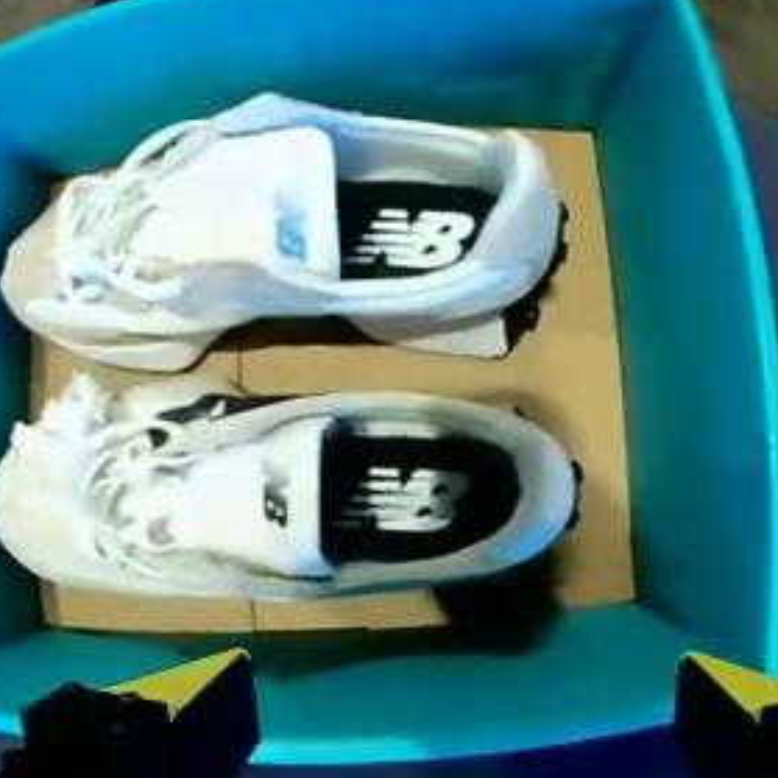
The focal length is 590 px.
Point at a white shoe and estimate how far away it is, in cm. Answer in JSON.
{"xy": [191, 486], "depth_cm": 20.3}
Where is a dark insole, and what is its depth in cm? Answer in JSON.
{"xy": [408, 500], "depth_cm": 25.5}
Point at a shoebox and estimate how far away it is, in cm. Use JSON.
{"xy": [648, 363], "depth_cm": 28.1}
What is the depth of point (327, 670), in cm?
23.5
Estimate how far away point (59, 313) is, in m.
0.229
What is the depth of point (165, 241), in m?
0.208
